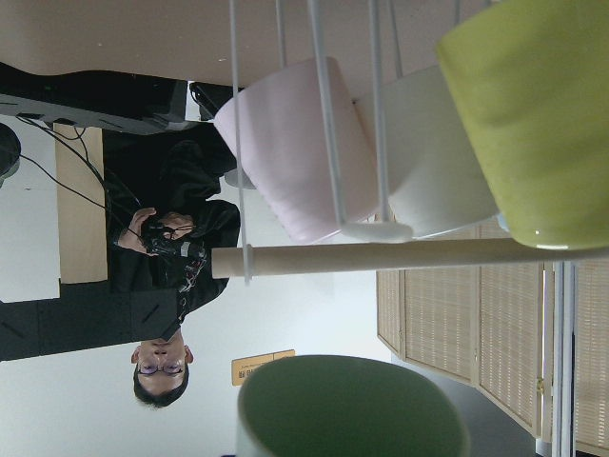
When the spot at [448, 315] and the spot at [159, 95] are compared by distance to the camera, the closer is the spot at [159, 95].
The 3D distance between the spot at [560, 353] and the spot at [159, 95] comes to 854 millimeters.
The picture puts the spot at [453, 419] at a depth of 152 millimeters.
As for the spot at [352, 422] and the spot at [165, 245], the farther away is the spot at [165, 245].
